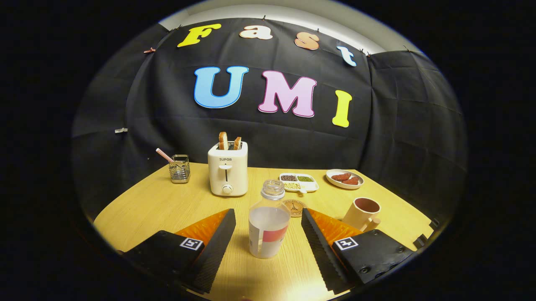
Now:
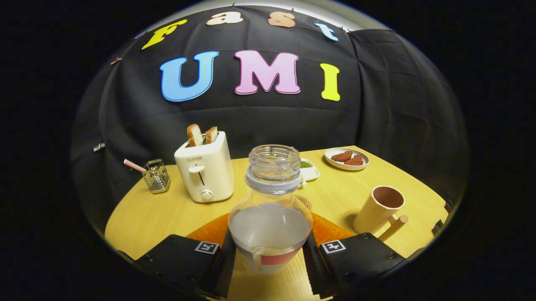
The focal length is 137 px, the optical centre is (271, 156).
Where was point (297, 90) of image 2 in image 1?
[311, 114]
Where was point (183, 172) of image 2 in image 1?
[212, 168]
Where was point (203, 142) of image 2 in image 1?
[229, 147]
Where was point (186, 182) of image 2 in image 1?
[212, 176]
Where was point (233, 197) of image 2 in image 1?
[246, 196]
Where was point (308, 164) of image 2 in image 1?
[310, 179]
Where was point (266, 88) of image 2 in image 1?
[285, 110]
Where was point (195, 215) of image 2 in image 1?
[212, 205]
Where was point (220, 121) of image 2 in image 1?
[242, 133]
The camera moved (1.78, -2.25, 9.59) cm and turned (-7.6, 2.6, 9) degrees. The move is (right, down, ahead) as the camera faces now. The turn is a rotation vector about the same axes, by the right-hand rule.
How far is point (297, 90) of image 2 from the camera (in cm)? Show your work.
Match in image 1: (311, 114)
Lens distortion: too large to triangulate
Depth by eye ≈ 64.9 cm
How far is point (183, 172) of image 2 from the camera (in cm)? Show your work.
Match in image 1: (212, 168)
Lens distortion: too large to triangulate
Depth by eye ≈ 26.0 cm
